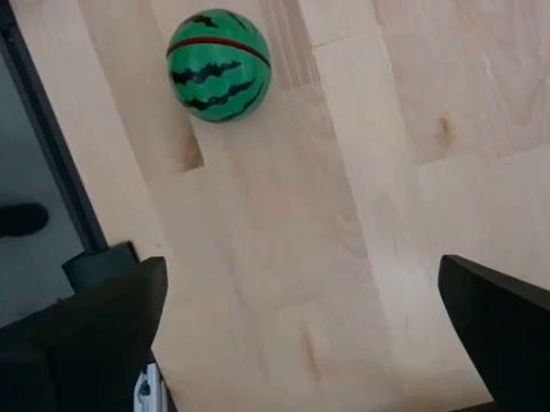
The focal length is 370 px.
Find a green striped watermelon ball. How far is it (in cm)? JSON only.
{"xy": [219, 65], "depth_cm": 19.3}
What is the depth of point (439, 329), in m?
0.287
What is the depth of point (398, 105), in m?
0.252
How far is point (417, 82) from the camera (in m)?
0.249
